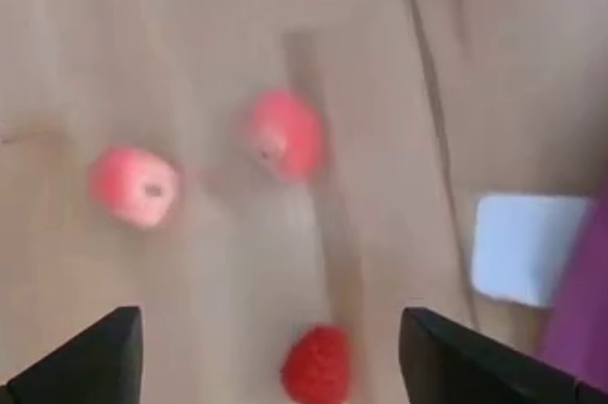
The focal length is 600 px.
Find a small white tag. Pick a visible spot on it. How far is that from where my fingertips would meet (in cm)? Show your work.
Where the fingertips would meet: pixel (291, 332), depth ≈ 10.9 cm
Small white tag: pixel (528, 248), depth ≈ 18.3 cm
Ahead = object depth - fingertip depth = 18.3 - 10.9 = 7.4 cm
Right of the fingertips ≈ 8.0 cm
Down from the fingertips ≈ -1.3 cm
Total distance = sqrt(ahead^2 + right^2 + down^2) = sqrt(7.4^2 + 8.0^2 + (-1.3)^2) = 11.0 cm
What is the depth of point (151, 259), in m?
0.223
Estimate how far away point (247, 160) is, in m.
0.211
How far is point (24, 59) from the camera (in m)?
0.238
